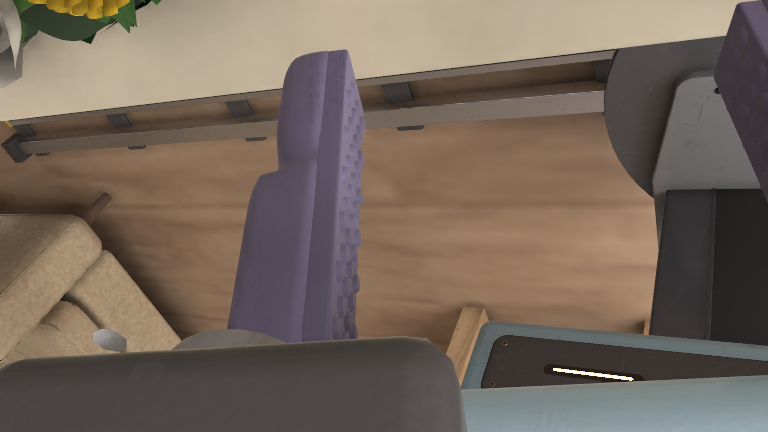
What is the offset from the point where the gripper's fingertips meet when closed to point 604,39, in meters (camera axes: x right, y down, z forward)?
(0.085, -0.040, 0.119)

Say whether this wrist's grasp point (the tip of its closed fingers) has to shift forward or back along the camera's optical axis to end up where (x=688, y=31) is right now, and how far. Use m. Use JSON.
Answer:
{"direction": "forward", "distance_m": 0.106}

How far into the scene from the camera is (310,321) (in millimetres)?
80

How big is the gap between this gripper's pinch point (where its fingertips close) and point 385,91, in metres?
1.203

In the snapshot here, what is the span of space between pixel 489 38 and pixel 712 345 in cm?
24.3

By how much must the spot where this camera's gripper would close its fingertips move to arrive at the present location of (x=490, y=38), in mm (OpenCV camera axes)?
(46, -45, 136)

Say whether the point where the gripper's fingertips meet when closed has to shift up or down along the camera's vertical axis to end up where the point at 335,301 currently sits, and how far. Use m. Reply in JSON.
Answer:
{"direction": "down", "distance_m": 0.035}

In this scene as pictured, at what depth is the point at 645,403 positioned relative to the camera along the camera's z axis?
55 mm

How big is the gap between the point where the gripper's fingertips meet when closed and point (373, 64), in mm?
170

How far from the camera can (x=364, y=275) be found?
1775mm

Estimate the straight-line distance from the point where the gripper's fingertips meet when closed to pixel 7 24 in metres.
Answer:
0.169

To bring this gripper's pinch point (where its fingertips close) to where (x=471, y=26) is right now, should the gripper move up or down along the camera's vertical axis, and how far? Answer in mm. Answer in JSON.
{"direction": "up", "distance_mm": 50}

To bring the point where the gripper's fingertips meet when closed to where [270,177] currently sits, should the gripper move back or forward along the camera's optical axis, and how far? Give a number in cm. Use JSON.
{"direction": "back", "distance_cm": 2.2}

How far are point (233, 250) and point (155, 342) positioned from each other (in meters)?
0.441

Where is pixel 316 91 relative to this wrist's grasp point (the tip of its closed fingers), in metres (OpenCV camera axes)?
(-0.007, 0.004, -0.012)

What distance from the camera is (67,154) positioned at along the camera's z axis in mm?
1913

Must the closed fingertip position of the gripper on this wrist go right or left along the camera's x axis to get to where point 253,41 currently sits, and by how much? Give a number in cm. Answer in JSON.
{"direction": "left", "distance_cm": 5.6}

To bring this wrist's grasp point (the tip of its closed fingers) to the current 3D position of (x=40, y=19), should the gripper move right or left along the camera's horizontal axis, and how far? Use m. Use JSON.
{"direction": "left", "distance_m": 0.142}

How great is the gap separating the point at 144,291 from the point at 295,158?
2.426m

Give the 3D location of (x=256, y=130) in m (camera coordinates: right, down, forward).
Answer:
(-0.293, -0.197, 1.476)
